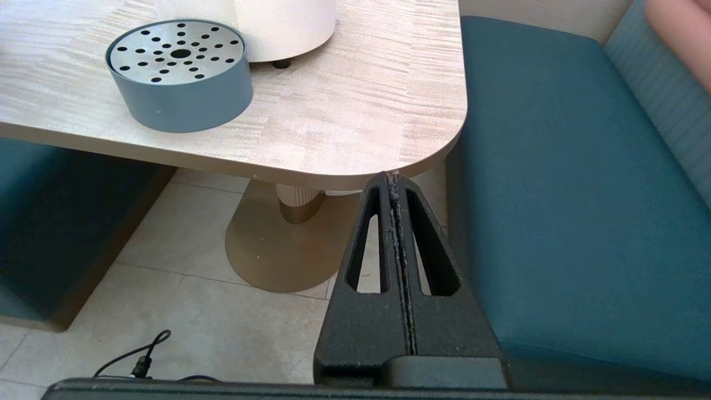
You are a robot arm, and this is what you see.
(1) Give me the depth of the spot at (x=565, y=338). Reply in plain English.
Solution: About 54.2 centimetres.
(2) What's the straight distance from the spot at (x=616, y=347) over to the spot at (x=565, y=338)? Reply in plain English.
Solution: Roughly 7.8 centimetres in a straight line.
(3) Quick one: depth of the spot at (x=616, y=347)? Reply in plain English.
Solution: The depth is 53.8 centimetres.
